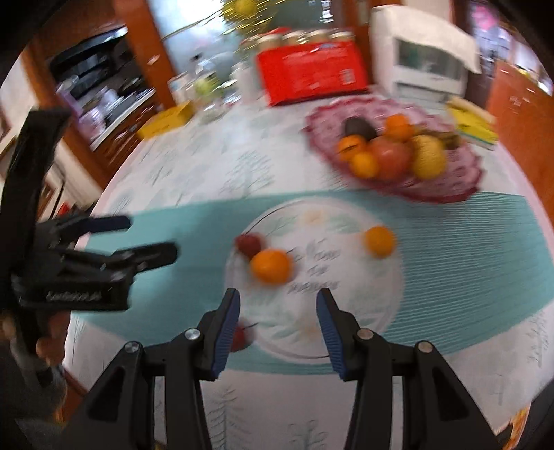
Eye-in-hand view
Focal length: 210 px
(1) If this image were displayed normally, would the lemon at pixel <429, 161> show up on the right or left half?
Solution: right
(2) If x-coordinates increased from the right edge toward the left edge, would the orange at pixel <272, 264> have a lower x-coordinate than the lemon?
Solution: no
